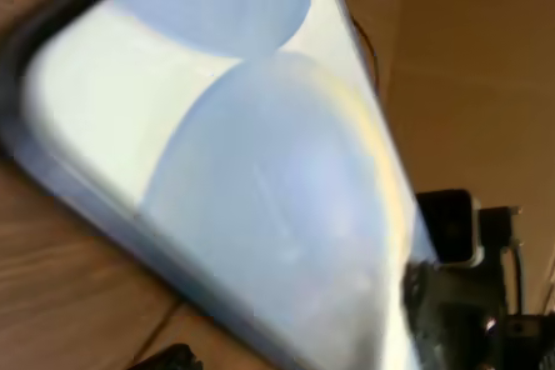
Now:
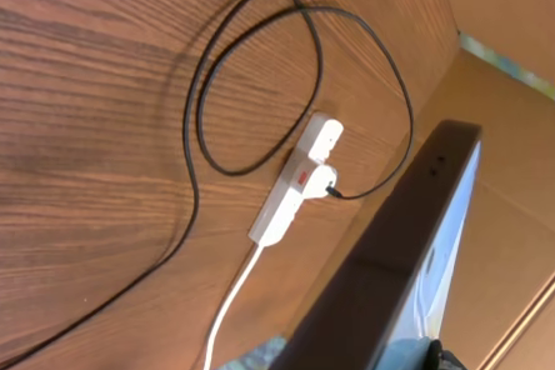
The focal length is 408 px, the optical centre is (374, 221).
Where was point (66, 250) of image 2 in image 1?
[106, 277]
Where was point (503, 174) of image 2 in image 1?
[501, 63]
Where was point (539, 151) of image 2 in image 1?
[528, 23]
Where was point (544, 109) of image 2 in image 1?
out of view
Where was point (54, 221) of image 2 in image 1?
[81, 254]
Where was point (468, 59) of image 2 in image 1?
out of view
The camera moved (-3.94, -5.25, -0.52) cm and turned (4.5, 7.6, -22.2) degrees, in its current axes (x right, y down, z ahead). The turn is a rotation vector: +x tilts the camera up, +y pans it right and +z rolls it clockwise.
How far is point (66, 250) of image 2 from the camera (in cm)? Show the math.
In image 1: (106, 277)
Lens distortion: small
Corrected for the turn = (106, 277) rotated by (-4.5, -7.6, 22.2) degrees = (12, 188)
Disparity in y = 188 - 250 = -62 px
Pixels from centre = 188 - 221 = -33 px
Depth = (focal length × move down - pixels from centre × move ahead) / disparity = (408 × (-5.25) - (-33) × (-0.52)) / (-62) = (-2142 - 17.16) / (-62) = -2159.16 / (-62) = 34.8 cm
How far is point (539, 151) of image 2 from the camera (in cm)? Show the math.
In image 1: (528, 23)
Lens distortion: small
Corrected for the turn = (528, 23) rotated by (-4.5, -7.6, 22.2) degrees = (518, 125)
Disparity in y = 125 - 151 = -26 px
Pixels from centre = 125 - 221 = -96 px
Depth = (focal length × move down - pixels from centre × move ahead) / disparity = (408 × (-5.25) - (-96) × (-0.52)) / (-26) = (-2142 - 49.92) / (-26) = -2191.92 / (-26) = 84.3 cm
